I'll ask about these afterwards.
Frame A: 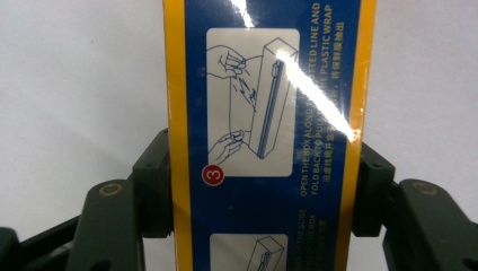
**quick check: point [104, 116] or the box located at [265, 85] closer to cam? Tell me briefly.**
Going with the box located at [265, 85].

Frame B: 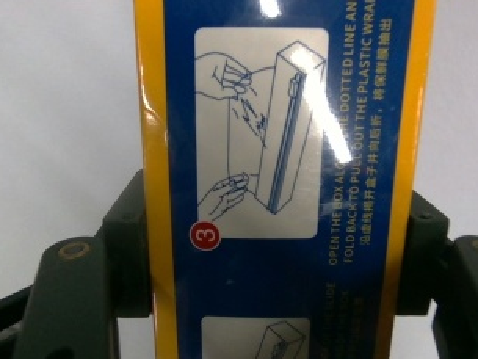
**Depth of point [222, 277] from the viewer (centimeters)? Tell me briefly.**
Roughly 6.9 cm.

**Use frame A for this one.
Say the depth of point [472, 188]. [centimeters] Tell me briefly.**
I'd estimate 12.0 cm.

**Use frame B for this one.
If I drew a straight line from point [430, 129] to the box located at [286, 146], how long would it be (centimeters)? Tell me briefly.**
I get 13.3 cm.

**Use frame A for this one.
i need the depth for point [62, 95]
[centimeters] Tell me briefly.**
Point [62, 95] sits about 11.4 cm away.

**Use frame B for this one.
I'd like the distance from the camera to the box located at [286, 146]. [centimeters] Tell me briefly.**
Roughly 5.8 cm from the viewpoint.

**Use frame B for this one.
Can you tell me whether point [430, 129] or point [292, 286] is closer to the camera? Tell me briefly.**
Pretty sure it's point [292, 286].

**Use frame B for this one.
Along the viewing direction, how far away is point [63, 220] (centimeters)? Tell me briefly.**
It's roughly 16.9 cm from the lens.

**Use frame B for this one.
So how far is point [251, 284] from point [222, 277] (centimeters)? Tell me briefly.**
~0.6 cm

